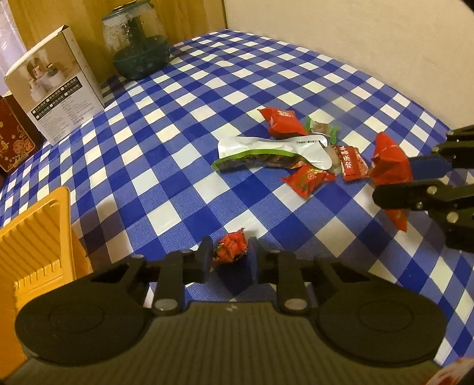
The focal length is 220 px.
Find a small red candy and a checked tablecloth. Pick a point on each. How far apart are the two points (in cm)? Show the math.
Small red candy: pixel (230, 249), depth ≈ 15.7 cm
Checked tablecloth: pixel (184, 178), depth ≈ 22.7 cm
Gap in the image plane ≈ 7.3 cm
Depth gap = 22.7 - 15.7 = 7.0 cm
Total distance = √(gap in the image plane² + depth gap²) = √(7.3² + 7.0²) = 10.1 cm
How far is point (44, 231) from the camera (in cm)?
16.5
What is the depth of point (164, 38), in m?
0.36
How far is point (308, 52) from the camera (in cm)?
36.7
